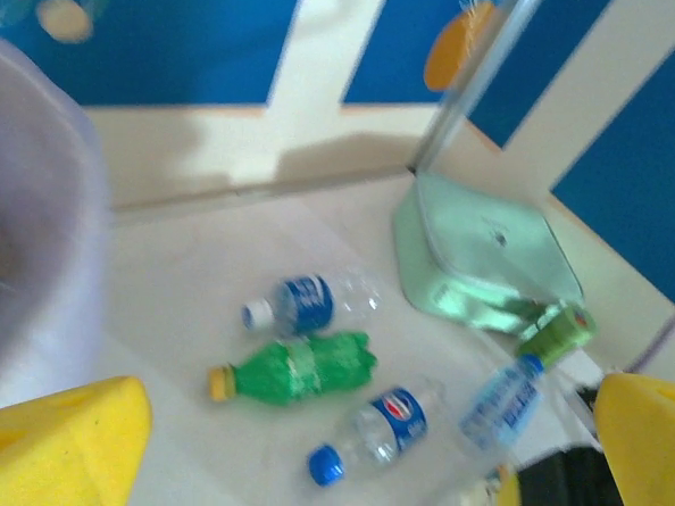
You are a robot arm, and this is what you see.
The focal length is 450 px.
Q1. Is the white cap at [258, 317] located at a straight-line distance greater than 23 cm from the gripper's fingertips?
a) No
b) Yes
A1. b)

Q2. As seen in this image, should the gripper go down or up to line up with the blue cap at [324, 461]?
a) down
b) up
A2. a)

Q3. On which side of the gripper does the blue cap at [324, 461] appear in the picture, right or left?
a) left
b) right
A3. a)

